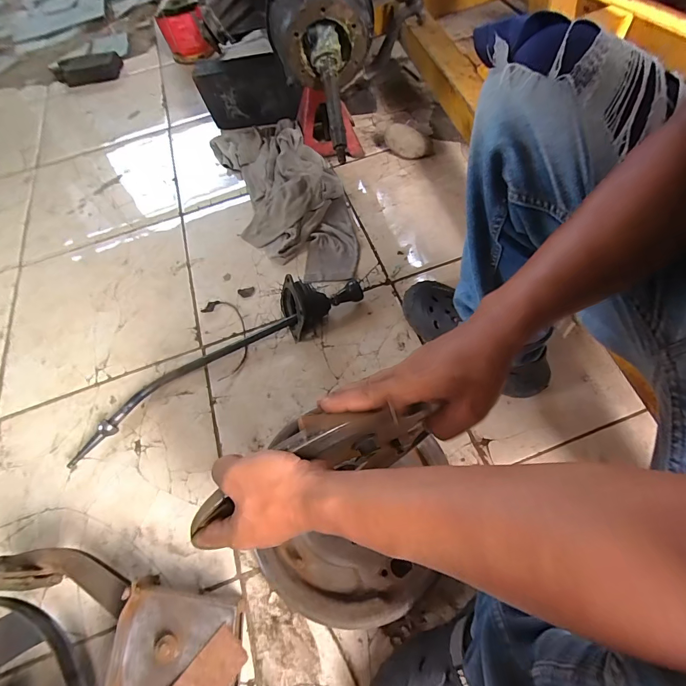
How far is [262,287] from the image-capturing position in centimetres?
78.7

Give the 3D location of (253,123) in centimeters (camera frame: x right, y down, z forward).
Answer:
(-25.1, -62.4, 102.4)

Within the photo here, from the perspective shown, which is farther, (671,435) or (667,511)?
(671,435)

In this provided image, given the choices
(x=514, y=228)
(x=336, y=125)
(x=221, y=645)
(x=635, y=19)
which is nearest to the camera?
(x=514, y=228)

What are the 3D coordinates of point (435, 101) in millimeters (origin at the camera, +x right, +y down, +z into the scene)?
(249, -652, 954)

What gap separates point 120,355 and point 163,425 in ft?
0.572

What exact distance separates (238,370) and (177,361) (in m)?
0.126

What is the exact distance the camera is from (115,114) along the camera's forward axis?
110.2 cm

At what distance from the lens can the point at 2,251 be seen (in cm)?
86.7

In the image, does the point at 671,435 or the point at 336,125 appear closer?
the point at 671,435

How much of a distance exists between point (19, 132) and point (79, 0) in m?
0.881

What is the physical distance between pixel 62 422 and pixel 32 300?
1.036 feet

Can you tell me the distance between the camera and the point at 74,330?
2.515 ft

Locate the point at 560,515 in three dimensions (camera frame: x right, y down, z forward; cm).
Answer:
(11.0, 8.7, 18.6)

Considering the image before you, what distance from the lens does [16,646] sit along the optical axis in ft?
1.607

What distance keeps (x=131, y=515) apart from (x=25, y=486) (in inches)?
7.73

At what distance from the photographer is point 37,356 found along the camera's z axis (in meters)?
0.749

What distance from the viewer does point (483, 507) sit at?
210 mm

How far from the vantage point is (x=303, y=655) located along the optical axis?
0.502m

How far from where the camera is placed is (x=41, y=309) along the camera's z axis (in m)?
0.796

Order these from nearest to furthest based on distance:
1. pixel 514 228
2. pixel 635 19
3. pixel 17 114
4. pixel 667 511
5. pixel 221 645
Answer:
pixel 667 511 < pixel 514 228 < pixel 221 645 < pixel 635 19 < pixel 17 114

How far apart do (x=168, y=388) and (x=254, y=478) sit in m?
0.494
